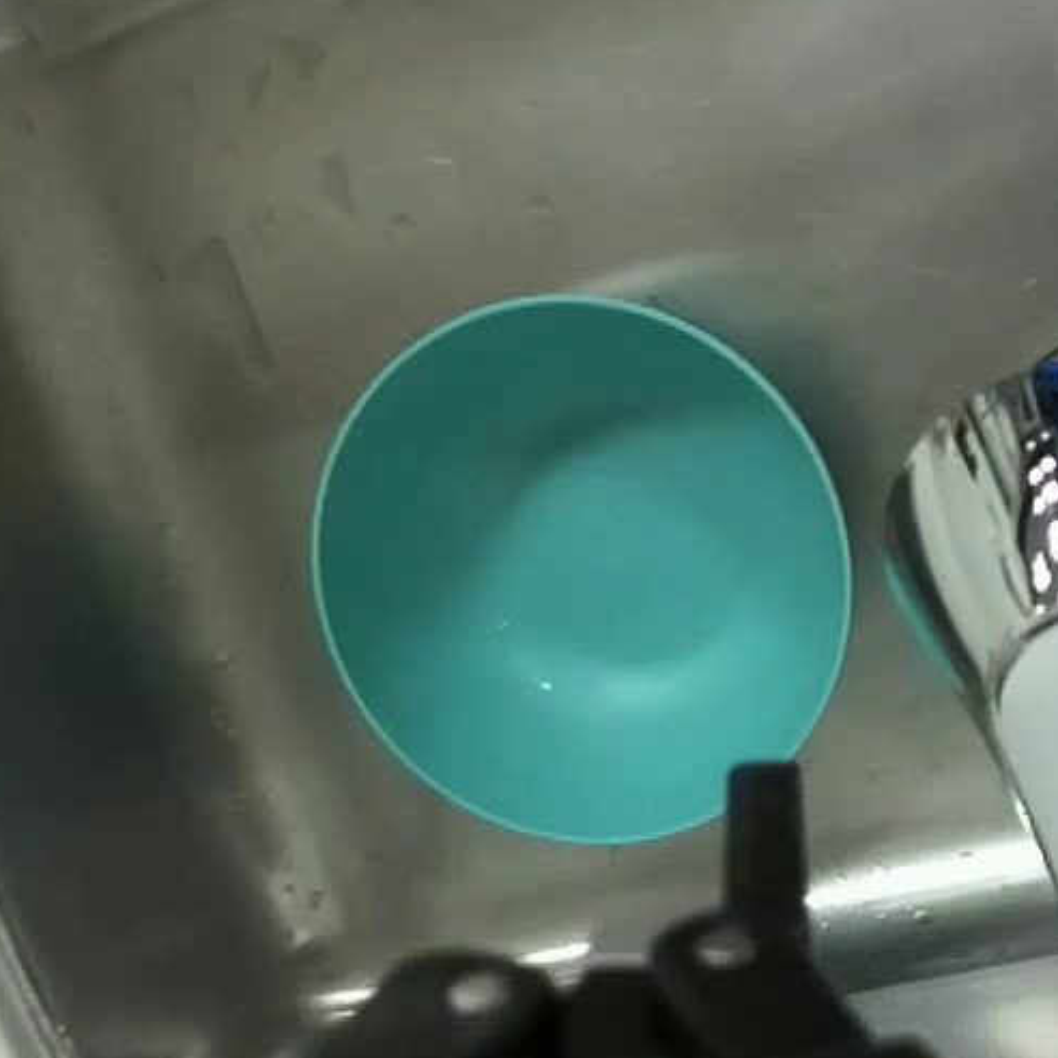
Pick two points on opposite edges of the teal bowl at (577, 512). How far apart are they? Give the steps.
Actual span: about 17.0 cm
Edges: (582, 297), (582, 841)
Span in pixels = 841 - 297 = 544 px
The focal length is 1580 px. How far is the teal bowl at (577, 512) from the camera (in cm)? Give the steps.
Depth = focal length * actual span / span in pixels = 1580 * 17.0 / 544 = 49.4 cm
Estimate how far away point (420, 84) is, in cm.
50.9
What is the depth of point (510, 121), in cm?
50.8
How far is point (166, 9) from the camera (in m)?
0.51
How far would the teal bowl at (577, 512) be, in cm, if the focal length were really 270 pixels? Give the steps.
Depth = focal length * actual span / span in pixels = 270 * 17.0 / 544 = 8.4 cm
